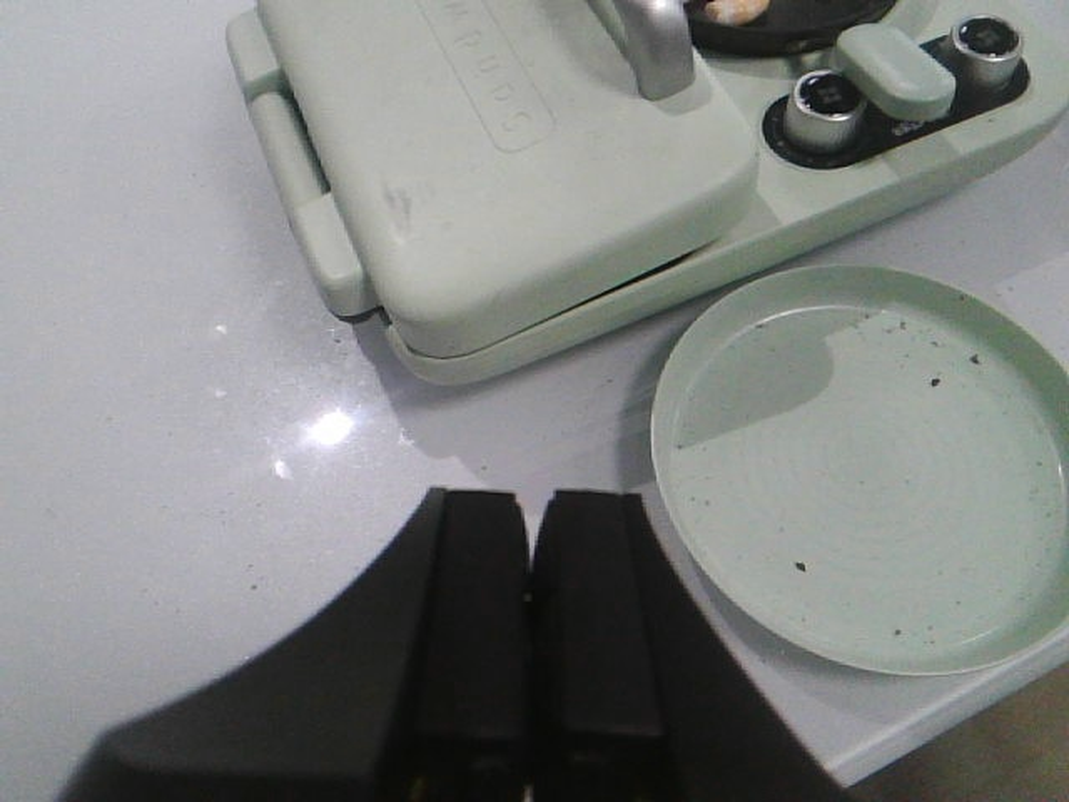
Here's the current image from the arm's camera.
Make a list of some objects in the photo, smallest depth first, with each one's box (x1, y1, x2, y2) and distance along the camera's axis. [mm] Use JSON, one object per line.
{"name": "light green sandwich maker", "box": [227, 0, 1069, 383], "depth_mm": 329}
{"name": "light green plate", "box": [653, 266, 1069, 675], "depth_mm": 360}

